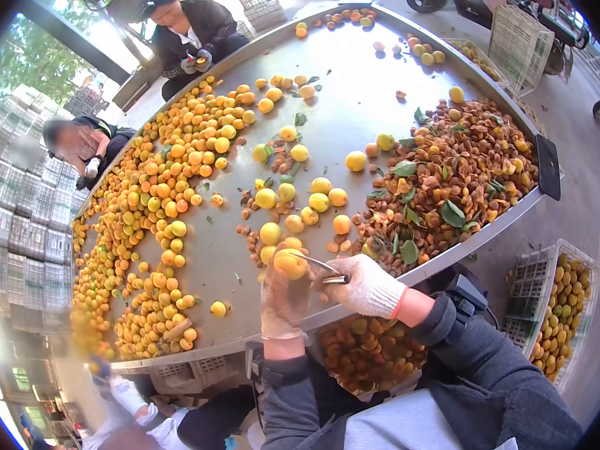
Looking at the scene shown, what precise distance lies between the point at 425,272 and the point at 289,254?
24.2cm

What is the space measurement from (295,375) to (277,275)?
6.91 inches

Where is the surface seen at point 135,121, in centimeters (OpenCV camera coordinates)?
(-184.3, -116.3, 190.3)

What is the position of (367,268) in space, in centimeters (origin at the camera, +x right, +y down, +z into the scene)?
(9.0, 5.8, 29.4)

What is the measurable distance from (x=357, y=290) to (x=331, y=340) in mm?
392

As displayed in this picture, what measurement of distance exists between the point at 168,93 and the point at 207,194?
0.75m

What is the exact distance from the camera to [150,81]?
2.37m

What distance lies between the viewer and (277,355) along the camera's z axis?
322 mm

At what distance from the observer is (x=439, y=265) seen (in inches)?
13.87

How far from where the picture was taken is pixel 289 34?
0.75m

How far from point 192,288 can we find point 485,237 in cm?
72.4

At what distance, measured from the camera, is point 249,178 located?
2.008 feet

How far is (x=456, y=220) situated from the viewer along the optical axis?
35.1cm

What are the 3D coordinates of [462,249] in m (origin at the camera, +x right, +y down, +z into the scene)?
(0.300, 0.045, 0.349)

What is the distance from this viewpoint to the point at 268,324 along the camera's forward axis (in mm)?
315

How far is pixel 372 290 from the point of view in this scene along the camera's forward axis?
27.2cm

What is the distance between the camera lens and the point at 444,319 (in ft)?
0.82
